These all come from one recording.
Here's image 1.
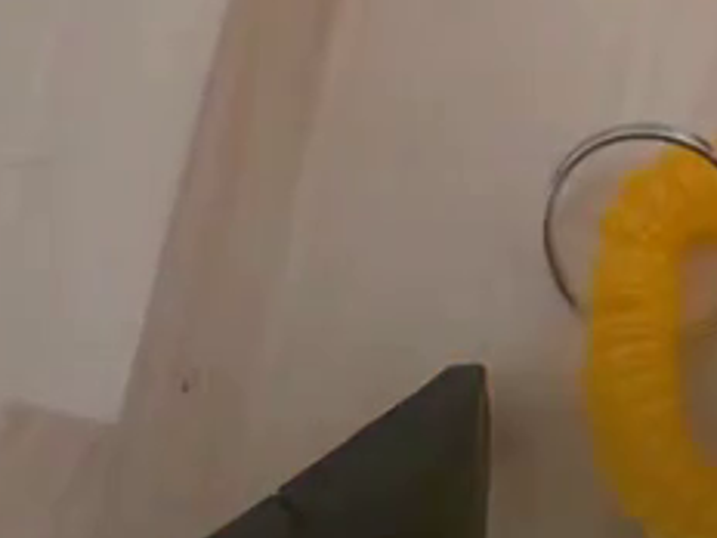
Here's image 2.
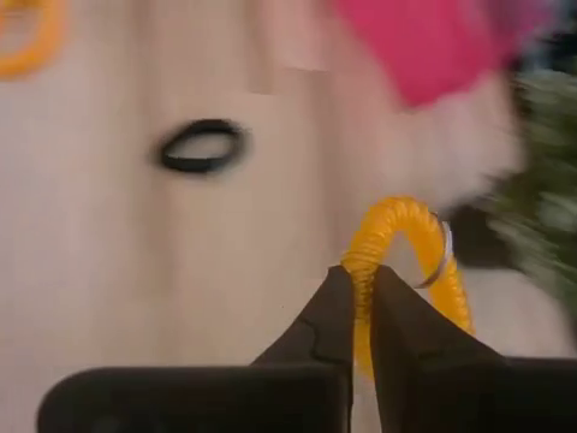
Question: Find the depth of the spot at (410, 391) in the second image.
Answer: 6.2 cm

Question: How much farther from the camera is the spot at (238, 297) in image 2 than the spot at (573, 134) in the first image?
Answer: 15.5 cm

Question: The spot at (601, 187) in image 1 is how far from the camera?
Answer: 9.8 cm

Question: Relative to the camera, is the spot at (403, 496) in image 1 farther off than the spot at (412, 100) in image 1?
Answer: Nope

